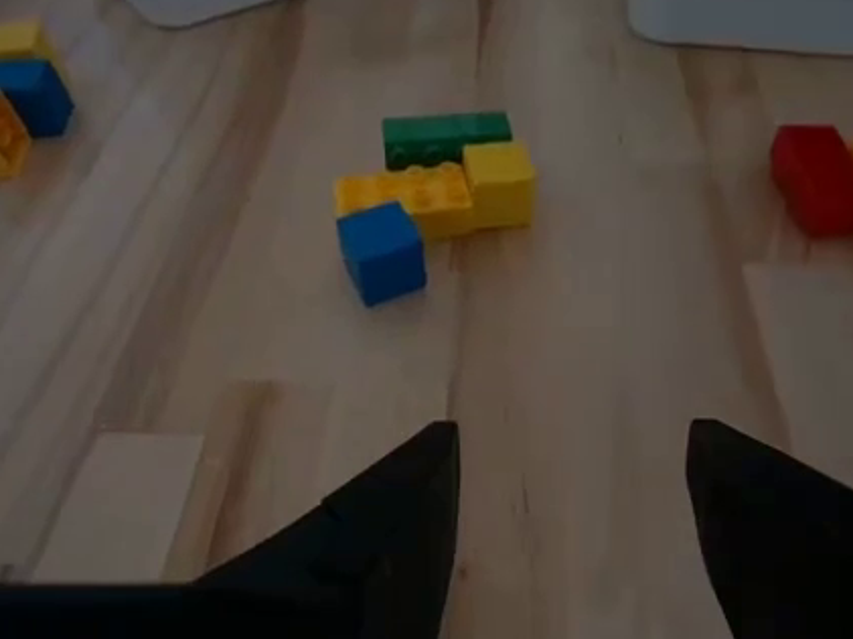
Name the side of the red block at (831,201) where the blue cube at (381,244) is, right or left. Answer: left
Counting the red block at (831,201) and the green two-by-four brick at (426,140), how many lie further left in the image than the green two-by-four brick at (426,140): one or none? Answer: none
